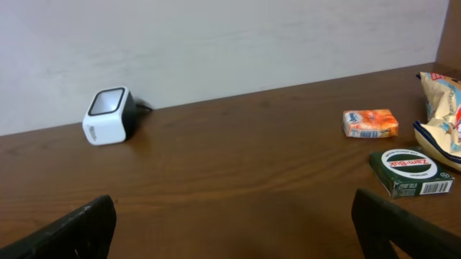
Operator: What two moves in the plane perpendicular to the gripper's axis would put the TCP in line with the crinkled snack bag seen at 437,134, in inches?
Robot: Shift 10.4 in right and 2.2 in down.
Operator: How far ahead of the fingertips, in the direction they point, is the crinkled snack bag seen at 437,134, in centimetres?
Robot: Looks like 19.4 cm.
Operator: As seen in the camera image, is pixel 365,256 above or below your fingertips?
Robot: In the camera image, pixel 365,256 is below the fingertips.
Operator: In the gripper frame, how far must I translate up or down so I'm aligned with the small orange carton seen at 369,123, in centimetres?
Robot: Move the gripper 8.1 cm down.
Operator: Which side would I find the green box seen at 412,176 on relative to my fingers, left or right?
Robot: Looks like right.
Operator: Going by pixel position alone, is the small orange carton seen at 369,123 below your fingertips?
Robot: No.
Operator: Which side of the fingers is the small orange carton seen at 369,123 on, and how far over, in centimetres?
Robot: Something like 23.2 cm right.
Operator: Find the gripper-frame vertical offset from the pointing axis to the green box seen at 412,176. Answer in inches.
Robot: Go 3.9 in down.
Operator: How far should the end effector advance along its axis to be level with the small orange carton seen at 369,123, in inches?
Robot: I'd say 11.2 in.
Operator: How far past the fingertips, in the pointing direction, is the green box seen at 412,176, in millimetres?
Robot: Around 161 mm forward.
